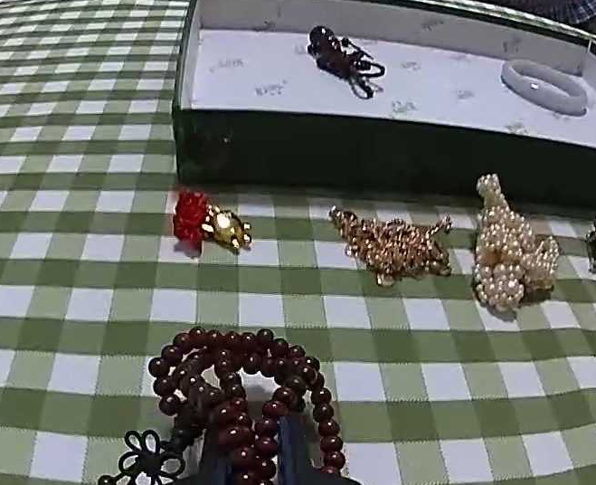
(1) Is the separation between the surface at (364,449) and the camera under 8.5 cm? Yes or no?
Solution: no
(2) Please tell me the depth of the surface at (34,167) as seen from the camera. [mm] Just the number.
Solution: 234
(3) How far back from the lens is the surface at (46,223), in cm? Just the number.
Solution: 21
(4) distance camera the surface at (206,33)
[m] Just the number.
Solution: 0.38
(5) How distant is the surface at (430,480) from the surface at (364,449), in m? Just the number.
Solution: 0.02
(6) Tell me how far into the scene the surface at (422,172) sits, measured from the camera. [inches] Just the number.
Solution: 9
